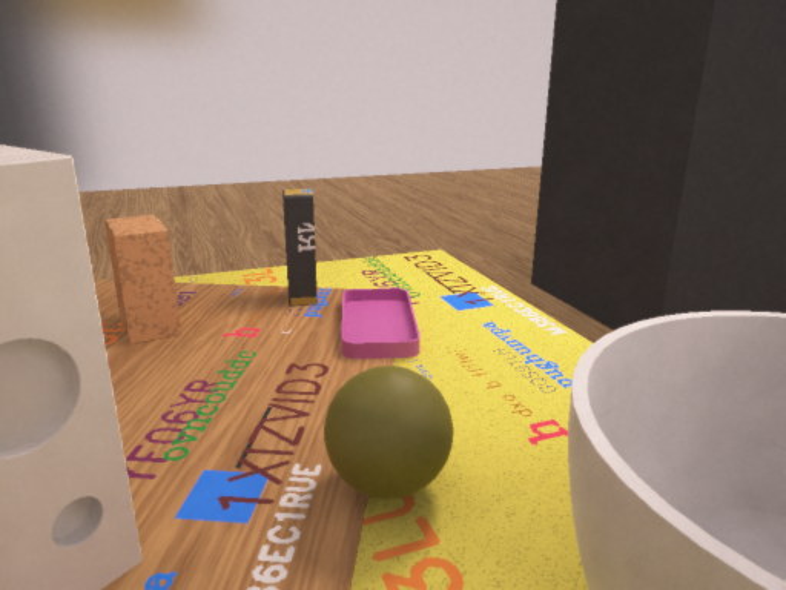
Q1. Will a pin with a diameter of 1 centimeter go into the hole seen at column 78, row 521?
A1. yes

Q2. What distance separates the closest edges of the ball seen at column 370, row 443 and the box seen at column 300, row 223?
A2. 20 centimeters

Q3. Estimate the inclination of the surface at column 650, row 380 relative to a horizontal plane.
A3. 83 degrees

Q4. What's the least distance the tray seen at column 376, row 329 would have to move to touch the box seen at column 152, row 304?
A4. 11 centimeters

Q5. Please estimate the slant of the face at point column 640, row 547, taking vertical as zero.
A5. 4 degrees

